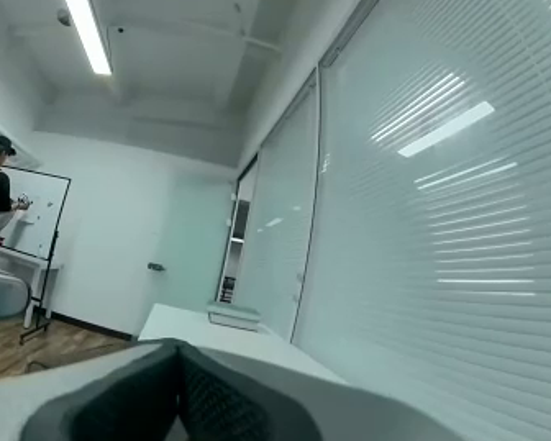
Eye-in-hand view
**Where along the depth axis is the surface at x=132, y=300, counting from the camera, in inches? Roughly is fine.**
101 in

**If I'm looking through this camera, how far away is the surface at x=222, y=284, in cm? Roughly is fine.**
297 cm

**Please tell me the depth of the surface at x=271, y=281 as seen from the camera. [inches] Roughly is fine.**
57 in

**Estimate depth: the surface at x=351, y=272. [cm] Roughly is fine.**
88 cm

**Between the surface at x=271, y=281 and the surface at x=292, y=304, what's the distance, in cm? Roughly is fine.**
33 cm

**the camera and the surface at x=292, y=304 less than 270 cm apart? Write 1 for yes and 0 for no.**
1

